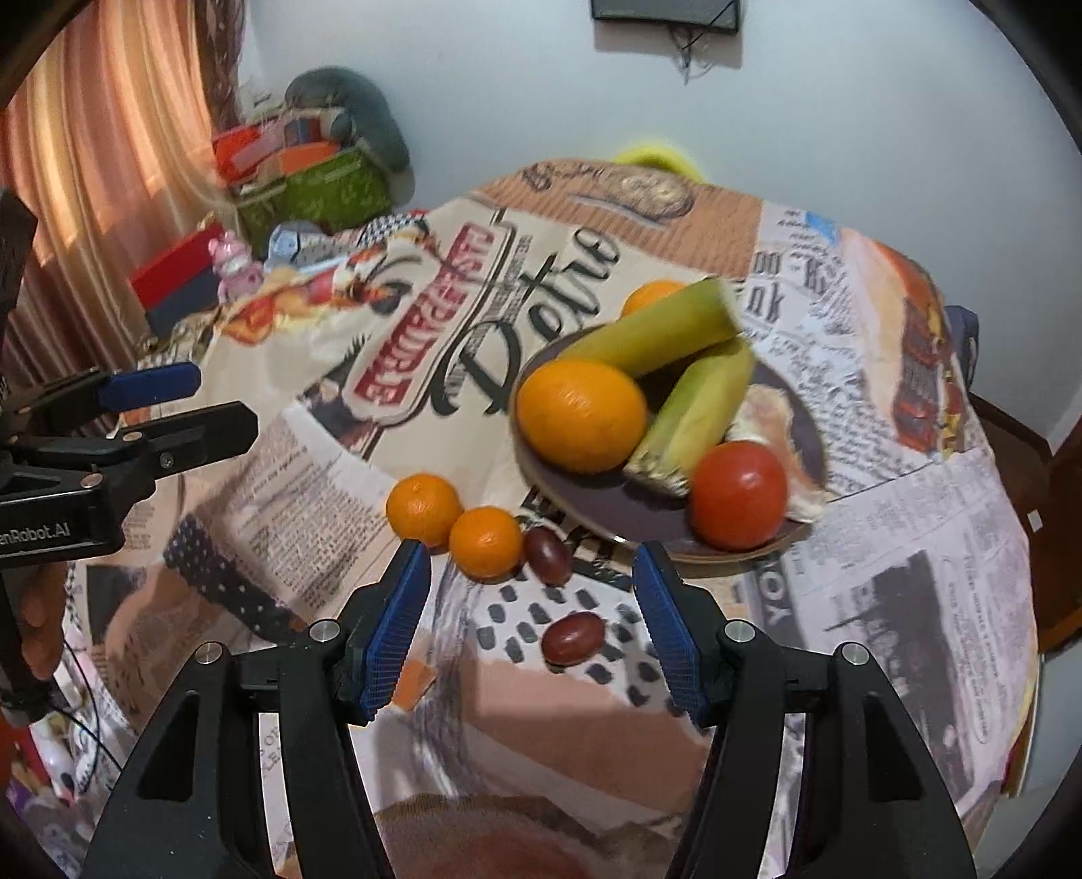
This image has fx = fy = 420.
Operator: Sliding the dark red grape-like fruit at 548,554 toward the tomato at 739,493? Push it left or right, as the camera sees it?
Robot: right
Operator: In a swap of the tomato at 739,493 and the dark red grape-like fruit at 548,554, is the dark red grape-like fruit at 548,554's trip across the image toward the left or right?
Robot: right
